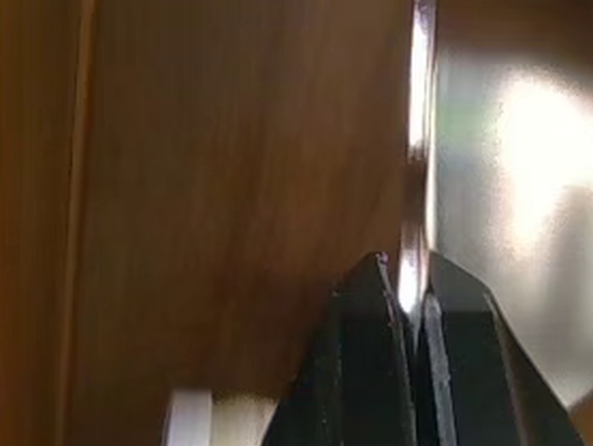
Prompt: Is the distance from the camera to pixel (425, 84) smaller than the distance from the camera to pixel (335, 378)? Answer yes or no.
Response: no

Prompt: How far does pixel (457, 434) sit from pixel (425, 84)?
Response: roughly 0.046 m

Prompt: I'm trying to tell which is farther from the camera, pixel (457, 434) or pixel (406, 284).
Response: It's pixel (406, 284).

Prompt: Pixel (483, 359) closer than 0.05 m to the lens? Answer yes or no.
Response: no

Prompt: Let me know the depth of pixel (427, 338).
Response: Maybe 0.088 m.

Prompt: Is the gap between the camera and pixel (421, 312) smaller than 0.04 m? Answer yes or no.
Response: no

